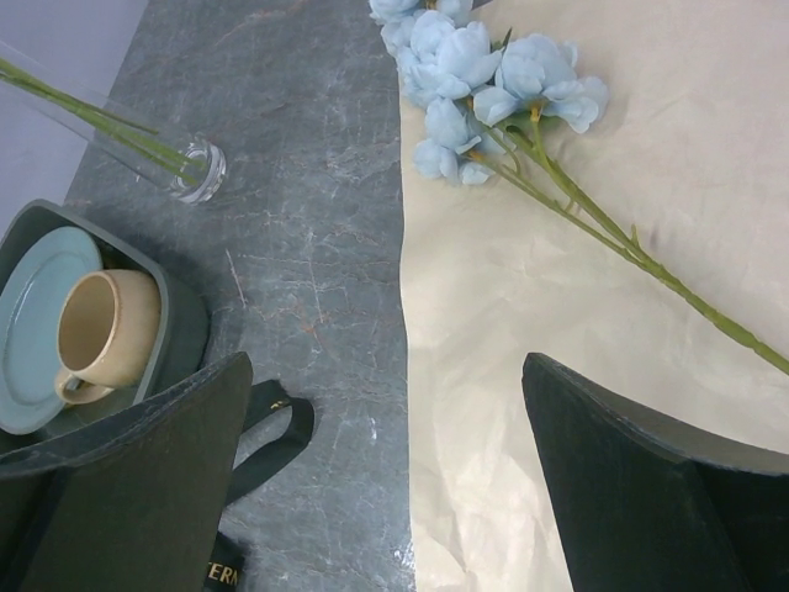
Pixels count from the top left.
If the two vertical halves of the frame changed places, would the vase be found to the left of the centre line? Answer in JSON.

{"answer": "no"}

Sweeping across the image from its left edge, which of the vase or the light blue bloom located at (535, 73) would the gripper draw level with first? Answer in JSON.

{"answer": "the vase"}

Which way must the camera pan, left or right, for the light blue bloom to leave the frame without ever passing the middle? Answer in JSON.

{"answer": "left"}

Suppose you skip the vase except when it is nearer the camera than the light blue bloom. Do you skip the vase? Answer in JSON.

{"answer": "yes"}

